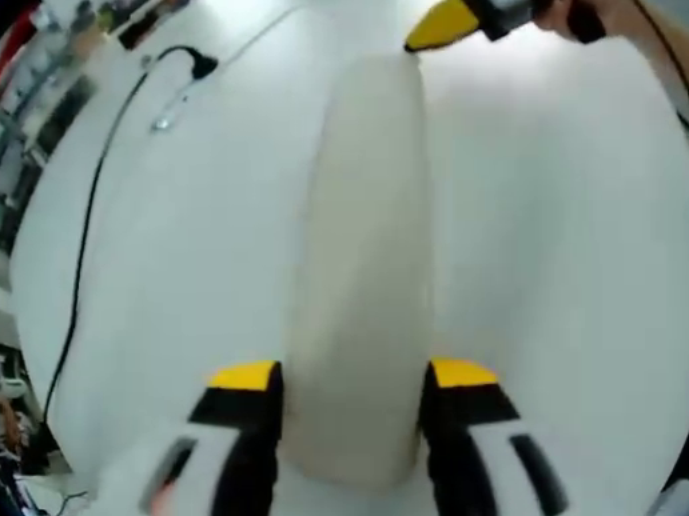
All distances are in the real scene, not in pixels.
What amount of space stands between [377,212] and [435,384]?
73mm

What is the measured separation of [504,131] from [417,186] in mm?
101

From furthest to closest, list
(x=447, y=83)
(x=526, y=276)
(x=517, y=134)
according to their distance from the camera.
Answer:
(x=447, y=83)
(x=517, y=134)
(x=526, y=276)

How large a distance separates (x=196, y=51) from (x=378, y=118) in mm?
266

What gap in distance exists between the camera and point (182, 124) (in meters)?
0.22

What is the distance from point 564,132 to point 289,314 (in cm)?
22.9

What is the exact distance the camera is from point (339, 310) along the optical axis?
107 millimetres

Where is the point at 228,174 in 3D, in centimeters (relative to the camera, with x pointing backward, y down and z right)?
(-18.5, -6.0, -8.5)

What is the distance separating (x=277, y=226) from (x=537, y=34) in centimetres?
36.3

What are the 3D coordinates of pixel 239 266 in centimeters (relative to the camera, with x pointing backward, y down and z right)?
(-16.0, 0.5, -6.3)

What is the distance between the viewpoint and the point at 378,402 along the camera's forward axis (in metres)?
0.09

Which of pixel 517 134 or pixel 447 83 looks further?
pixel 447 83

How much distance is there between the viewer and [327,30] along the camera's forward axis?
0.767 ft

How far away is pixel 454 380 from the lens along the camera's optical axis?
0.284 feet

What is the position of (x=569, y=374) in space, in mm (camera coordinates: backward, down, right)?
(-104, 66, 119)

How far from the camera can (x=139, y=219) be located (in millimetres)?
195

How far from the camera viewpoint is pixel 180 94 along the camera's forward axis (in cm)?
25.0

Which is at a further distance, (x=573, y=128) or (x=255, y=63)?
(x=255, y=63)

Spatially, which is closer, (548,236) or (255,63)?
(548,236)

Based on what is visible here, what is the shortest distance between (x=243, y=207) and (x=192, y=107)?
0.541ft

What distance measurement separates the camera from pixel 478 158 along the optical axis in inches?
5.97

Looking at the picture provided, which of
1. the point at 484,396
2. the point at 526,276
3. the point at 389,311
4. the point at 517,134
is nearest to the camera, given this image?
the point at 484,396

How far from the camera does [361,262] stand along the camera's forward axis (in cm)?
11.1
